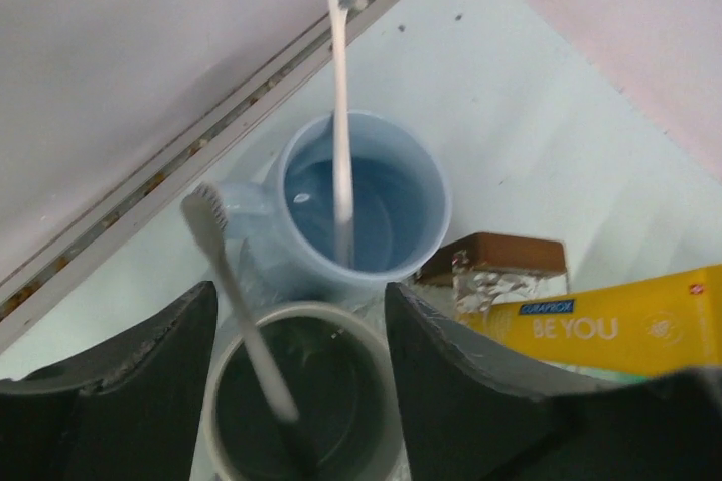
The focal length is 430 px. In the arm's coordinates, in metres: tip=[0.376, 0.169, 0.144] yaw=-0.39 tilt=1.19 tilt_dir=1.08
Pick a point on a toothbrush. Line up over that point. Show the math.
Toothbrush: pixel (201, 206)
Where the gripper would land: (281, 312)
Error right in the picture: about -0.037 m
Error up in the picture: about 0.052 m
Picture right, in the arm's axes = (cos(yaw), sin(yaw)) = (cos(-0.39), sin(-0.39)) = (0.925, -0.380)
Picture up, in the arm's axes = (-sin(yaw), cos(yaw)) = (0.380, 0.925)
Move = error right * picture right + error up * picture up = -0.037 * (0.925, -0.380) + 0.052 * (0.380, 0.925) = (-0.014, 0.062) m
Target = tip + move = (0.376, 0.169) + (-0.014, 0.062) = (0.362, 0.231) m
Length of the move = sqrt((-0.014)^2 + 0.062^2) = 0.064 m
Lined up before the move (within 0.02 m)? 0.064 >= 0.02, so no
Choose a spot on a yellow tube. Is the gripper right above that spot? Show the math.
Yellow tube: pixel (646, 327)
Where the gripper would land: (281, 312)
Error right in the picture: about 0.142 m
Error up in the picture: about -0.010 m
Picture right, in the arm's axes = (cos(yaw), sin(yaw)) = (cos(-0.39), sin(-0.39)) = (0.925, -0.380)
Picture up, in the arm's axes = (-sin(yaw), cos(yaw)) = (0.380, 0.925)
Move = error right * picture right + error up * picture up = 0.142 * (0.925, -0.380) + (-0.010) * (0.380, 0.925) = (0.128, -0.063) m
Target = tip + move = (0.376, 0.169) + (0.128, -0.063) = (0.504, 0.106) m
Length of the move = sqrt(0.128^2 + (-0.063)^2) = 0.143 m
Lined up (within 0.02 m)? 0.143 >= 0.02, so no
